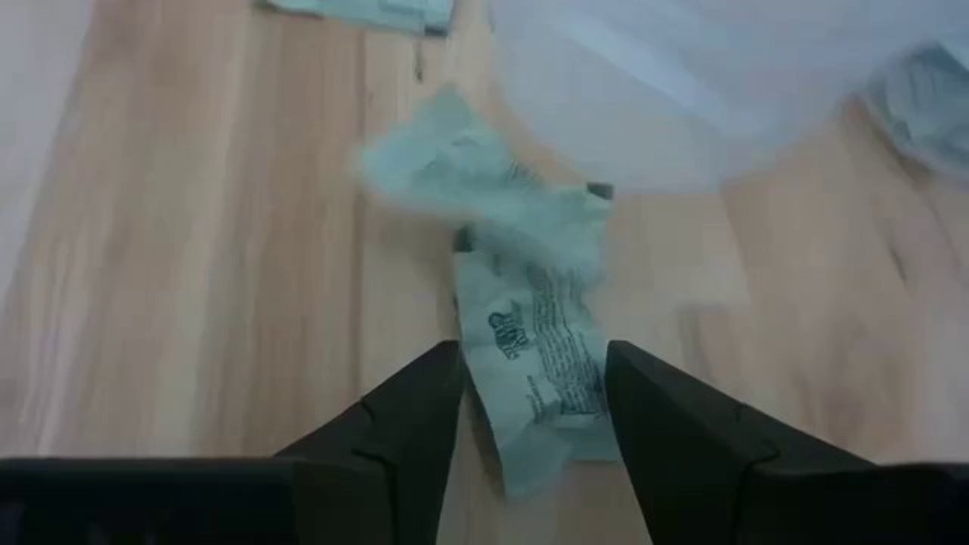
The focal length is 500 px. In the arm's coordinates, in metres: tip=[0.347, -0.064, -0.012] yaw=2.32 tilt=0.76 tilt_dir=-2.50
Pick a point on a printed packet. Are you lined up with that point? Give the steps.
Printed packet: pixel (541, 371)
Going straight down, the gripper lands at: (531, 361)
Error right in the image ≈ 0.002 m
Error up in the image ≈ -0.003 m
Image right, in the arm's axes = (cos(yaw), sin(yaw)) = (cos(2.32), sin(2.32)) = (-0.681, 0.732)
Image up, in the arm's axes = (-sin(yaw), cos(yaw)) = (-0.732, -0.681)
Move = error right × image right + error up × image up = 0.002 × (-0.681, 0.732) + (-0.003) × (-0.732, -0.681) = (0.001, 0.004) m
New position = tip + move = (0.347, -0.064) + (0.001, 0.004) = (0.348, -0.060) m
Length of the move = √(0.001² + 0.004²) = 0.004 m
Lined up (within 0.02 m)? 0.004 < 0.02, so yes
